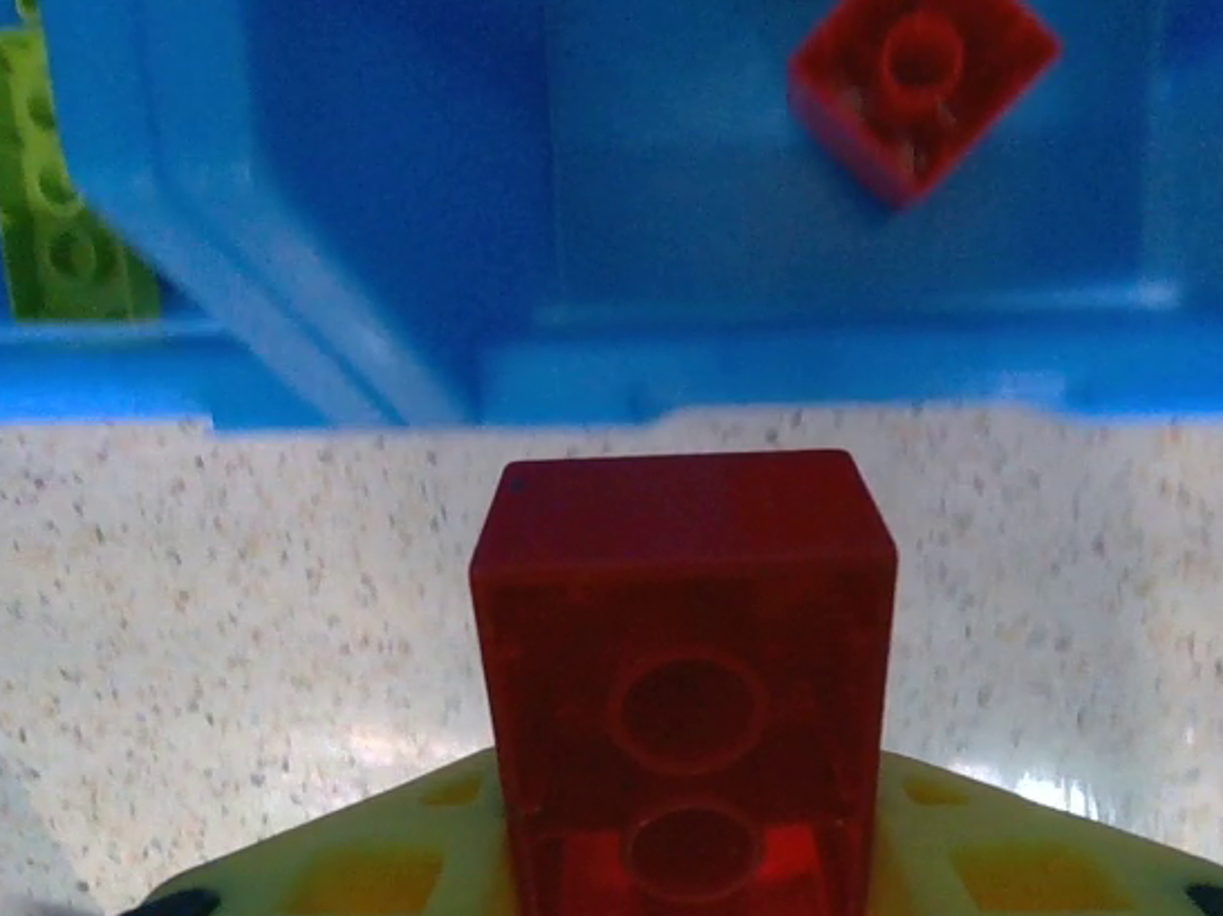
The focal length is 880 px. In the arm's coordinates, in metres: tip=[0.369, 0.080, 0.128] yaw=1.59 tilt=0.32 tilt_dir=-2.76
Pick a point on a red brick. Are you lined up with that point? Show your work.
Red brick: pixel (684, 688)
Going straight down, the gripper lands at: (695, 796)
Offset right in the image ≈ 0.002 m
Offset up in the image ≈ 0.021 m
Image right, in the arm's axes = (cos(yaw), sin(yaw)) = (cos(1.59), sin(1.59)) = (-0.019, 1.000)
Image up, in the arm's axes = (-sin(yaw), cos(yaw)) = (-1.000, -0.019)
Move = offset right · image right + offset up · image up = 0.002 · (-0.019, 1.000) + 0.021 · (-1.000, -0.019) = (-0.021, 0.002) m
Target = tip + move = (0.369, 0.080) + (-0.021, 0.002) = (0.348, 0.082) m
Length of the move = √((-0.021)² + 0.002²) = 0.021 m
Lined up (within 0.02 m)? 0.021 ≥ 0.02, so no
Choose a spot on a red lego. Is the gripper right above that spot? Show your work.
Red lego: pixel (923, 63)
Going straight down, the gripper lands at: (695, 796)
Offset right in the image ≈ 0.032 m
Offset up in the image ≈ 0.092 m
Image right, in the arm's axes = (cos(yaw), sin(yaw)) = (cos(1.59), sin(1.59)) = (-0.019, 1.000)
Image up, in the arm's axes = (-sin(yaw), cos(yaw)) = (-1.000, -0.019)
Move = offset right · image right + offset up · image up = 0.032 · (-0.019, 1.000) + 0.092 · (-1.000, -0.019) = (-0.093, 0.030) m
Target = tip + move = (0.369, 0.080) + (-0.093, 0.030) = (0.276, 0.110) m
Length of the move = √((-0.093)² + 0.030²) = 0.098 m
Lined up (within 0.02 m)? 0.098 ≥ 0.02, so no
